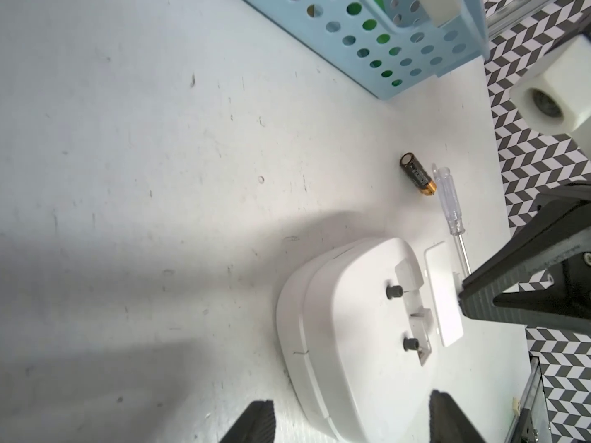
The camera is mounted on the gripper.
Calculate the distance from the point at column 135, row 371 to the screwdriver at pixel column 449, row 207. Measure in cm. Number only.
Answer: 32.1
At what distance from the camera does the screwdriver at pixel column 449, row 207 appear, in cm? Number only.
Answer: 30.9
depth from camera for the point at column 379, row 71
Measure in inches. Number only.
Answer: 8.3
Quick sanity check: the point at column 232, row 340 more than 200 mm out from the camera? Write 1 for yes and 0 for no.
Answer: 0
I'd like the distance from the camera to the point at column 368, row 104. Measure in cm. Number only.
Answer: 24.2
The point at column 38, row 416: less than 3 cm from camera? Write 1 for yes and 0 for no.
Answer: 0
